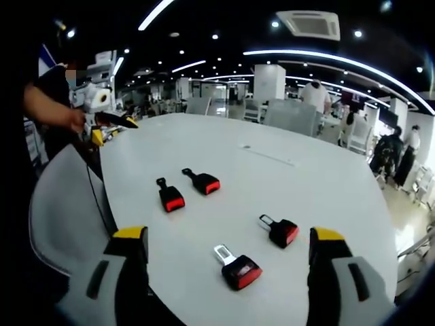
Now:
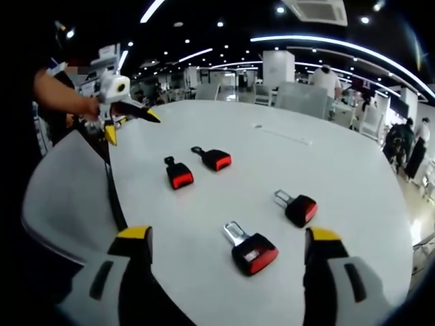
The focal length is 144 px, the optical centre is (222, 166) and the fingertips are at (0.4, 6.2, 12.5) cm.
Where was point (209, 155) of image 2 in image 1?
[199, 179]
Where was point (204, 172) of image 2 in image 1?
[195, 196]
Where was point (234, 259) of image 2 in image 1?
[224, 277]
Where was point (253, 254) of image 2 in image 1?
[240, 272]
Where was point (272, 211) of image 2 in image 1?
[256, 234]
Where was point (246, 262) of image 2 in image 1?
[234, 279]
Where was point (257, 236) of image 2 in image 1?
[243, 257]
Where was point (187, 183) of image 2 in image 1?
[179, 206]
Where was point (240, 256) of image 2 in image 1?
[229, 274]
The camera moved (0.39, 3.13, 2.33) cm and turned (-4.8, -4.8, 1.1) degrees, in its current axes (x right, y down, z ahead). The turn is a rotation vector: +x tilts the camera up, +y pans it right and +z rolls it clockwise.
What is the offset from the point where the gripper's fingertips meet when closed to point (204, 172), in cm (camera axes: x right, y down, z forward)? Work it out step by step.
Match in image 1: (195, 196)
Lens distortion: small
With the camera's turn undone = (195, 196) rotated by (4.8, 4.8, -1.1) degrees = (208, 184)
Disparity in y = 184 − 172 = 12 px
Pixels from centre = 184 − 166 = 18 px
Depth = (focal length × move down − pixels from centre × move ahead) / disparity = (144 × 3.13 − 18 × 2.33) / 12 = (450.72 − 41.94) / 12 = 408.78 / 12 = 34.1 cm
Right of the camera ≈ -4.2 cm
Down from the camera ≈ 1.6 cm
Offset = (right, down, depth) − fingertips = (-4.2, 1.6, 34.1) − (0.4, 6.2, 12.5) = (-4.6, -4.6, 21.6) cm
Is that point where the fingertips would close? no
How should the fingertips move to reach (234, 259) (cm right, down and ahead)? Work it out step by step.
Match in image 1: (224, 277)
Lens distortion: too large to triangulate
Depth by eye ≈ 16.2 cm
Right of the camera ≈ 1.6 cm
Down from the camera ≈ 12.5 cm
Offset = (right, down, depth) − fingertips = (1.6, 12.5, 16.2) − (0.4, 6.2, 12.5) = (1.2, 6.3, 3.7) cm
Is that point where the fingertips would close? no
